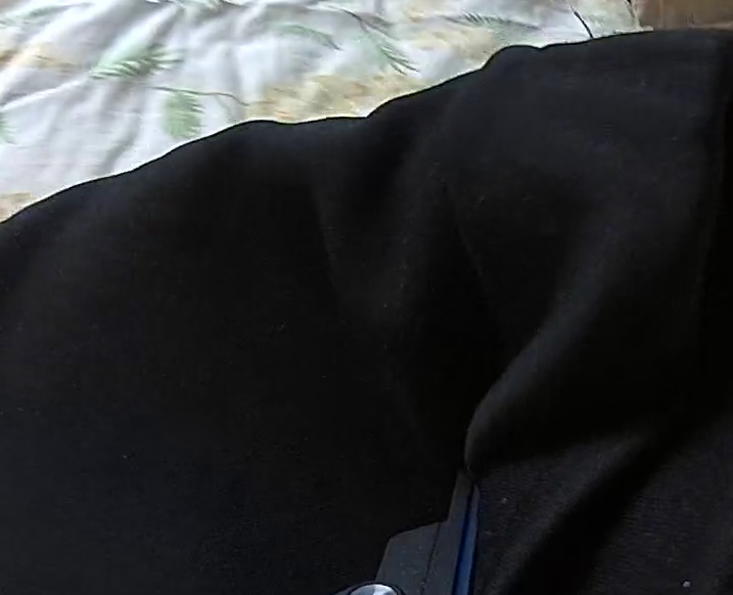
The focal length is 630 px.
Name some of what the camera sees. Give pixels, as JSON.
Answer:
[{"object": "pants", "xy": [278, 378]}]

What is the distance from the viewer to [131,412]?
15.8 centimetres

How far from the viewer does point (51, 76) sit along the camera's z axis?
289mm

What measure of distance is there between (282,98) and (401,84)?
0.234 feet

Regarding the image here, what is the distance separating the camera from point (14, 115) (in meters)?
0.271

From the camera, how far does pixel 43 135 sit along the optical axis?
267 millimetres

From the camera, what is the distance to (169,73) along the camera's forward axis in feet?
1.008

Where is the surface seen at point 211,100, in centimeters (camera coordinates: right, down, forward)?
(-8.2, -9.7, 30.3)

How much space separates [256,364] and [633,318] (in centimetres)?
9.7

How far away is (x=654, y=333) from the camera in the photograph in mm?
79

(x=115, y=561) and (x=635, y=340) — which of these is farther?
(x=115, y=561)

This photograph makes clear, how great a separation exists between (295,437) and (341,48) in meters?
0.271

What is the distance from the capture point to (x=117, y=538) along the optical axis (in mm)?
146

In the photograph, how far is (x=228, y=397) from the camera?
0.504 ft

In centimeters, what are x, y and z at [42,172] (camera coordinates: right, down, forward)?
(-15.0, -5.6, 25.6)

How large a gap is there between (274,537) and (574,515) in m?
0.088

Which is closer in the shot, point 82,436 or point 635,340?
point 635,340
